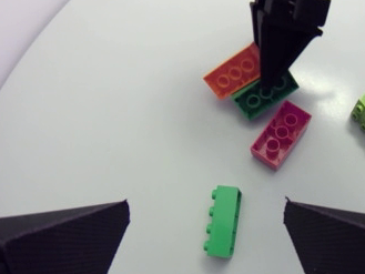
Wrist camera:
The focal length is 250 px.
Looking at this picture, how long is the green brick seen at (224, 220)?
(A) 2.5 in
(B) 1.5 in
=> A
Width across the green brick seen at (224, 220), please.
(A) 1.5 in
(B) 0.9 in
=> B
